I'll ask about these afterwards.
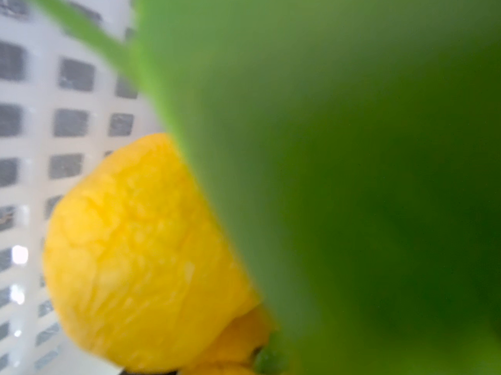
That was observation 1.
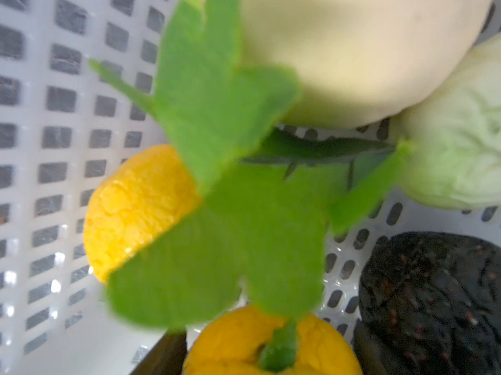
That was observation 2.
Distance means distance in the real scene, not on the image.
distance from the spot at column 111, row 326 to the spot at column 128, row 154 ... 8.1 centimetres
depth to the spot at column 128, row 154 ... 11.1 centimetres
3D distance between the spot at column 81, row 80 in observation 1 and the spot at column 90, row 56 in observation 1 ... 0.6 centimetres
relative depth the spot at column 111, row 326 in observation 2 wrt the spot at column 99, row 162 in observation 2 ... 3.2 centimetres
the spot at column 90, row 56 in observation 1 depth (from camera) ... 6.5 centimetres
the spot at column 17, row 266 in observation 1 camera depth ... 7.1 centimetres
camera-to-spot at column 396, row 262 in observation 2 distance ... 8.1 centimetres
